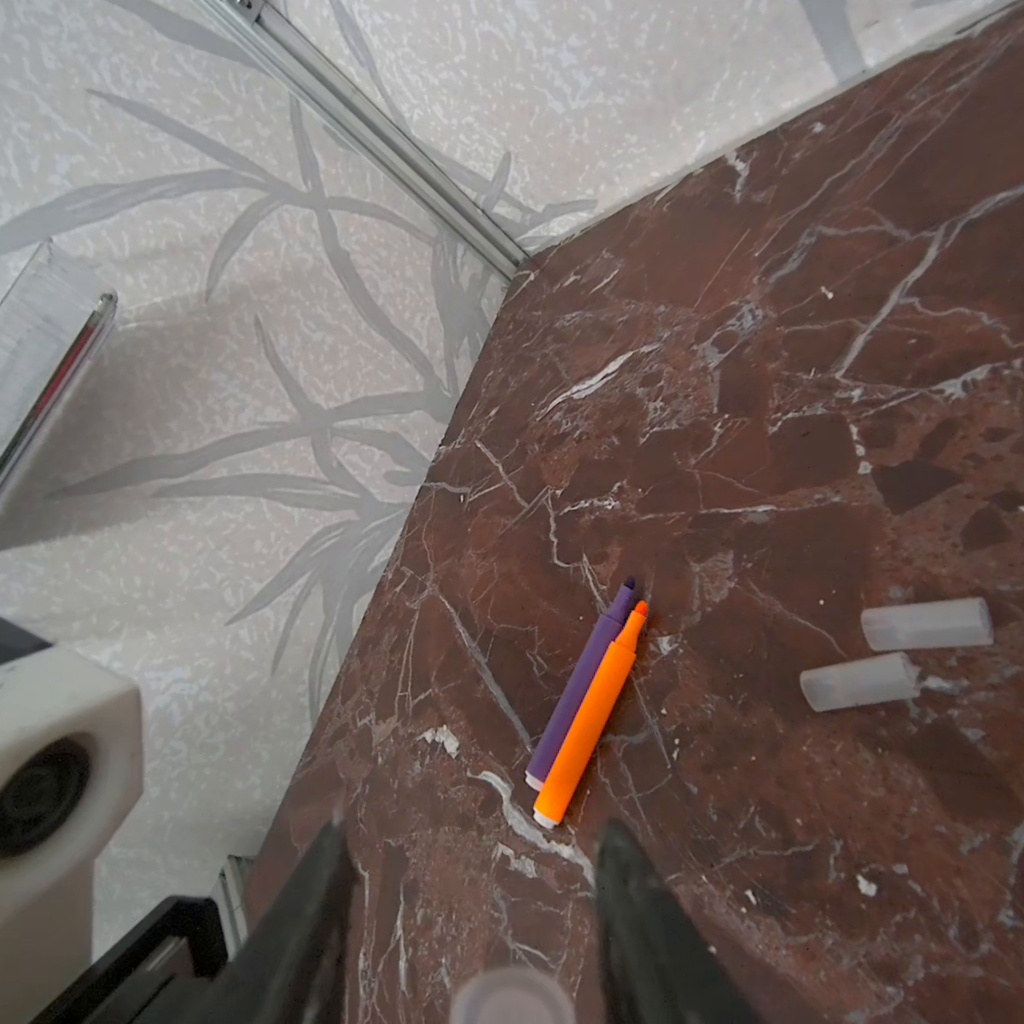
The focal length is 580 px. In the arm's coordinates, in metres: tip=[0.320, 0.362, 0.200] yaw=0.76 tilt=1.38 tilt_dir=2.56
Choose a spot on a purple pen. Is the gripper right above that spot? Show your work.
Purple pen: at (613, 620)
Where the gripper would land: (926, 986)
Offset right in the image ≈ -0.070 m
Offset up in the image ≈ 0.163 m
Image right, in the arm's axes = (cos(yaw), sin(yaw)) = (cos(0.76), sin(0.76)) = (0.725, 0.689)
Image up, in the arm's axes = (-sin(yaw), cos(yaw)) = (-0.689, 0.725)
Move = offset right × image right + offset up × image up = -0.070 × (0.725, 0.689) + 0.163 × (-0.689, 0.725) = (-0.163, 0.070) m
Target = tip + move = (0.320, 0.362) + (-0.163, 0.070) = (0.157, 0.432) m
Length of the move = √((-0.163)² + 0.070²) = 0.177 m
Lined up (within 0.02 m)? 0.177 ≥ 0.02, so no
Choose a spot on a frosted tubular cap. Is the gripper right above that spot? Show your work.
Frosted tubular cap: at (943, 624)
Where the gripper would land: (926, 986)
Offset right in the image ≈ 0.060 m
Offset up in the image ≈ 0.089 m
Image right, in the arm's axes = (cos(yaw), sin(yaw)) = (cos(0.76), sin(0.76)) = (0.725, 0.689)
Image up, in the arm's axes = (-sin(yaw), cos(yaw)) = (-0.689, 0.725)
Move = offset right × image right + offset up × image up = 0.060 × (0.725, 0.689) + 0.089 × (-0.689, 0.725) = (-0.018, 0.106) m
Target = tip + move = (0.320, 0.362) + (-0.018, 0.106) = (0.302, 0.468) m
Length of the move = √((-0.018)² + 0.106²) = 0.108 m
Lined up (within 0.02 m)? 0.108 ≥ 0.02, so no
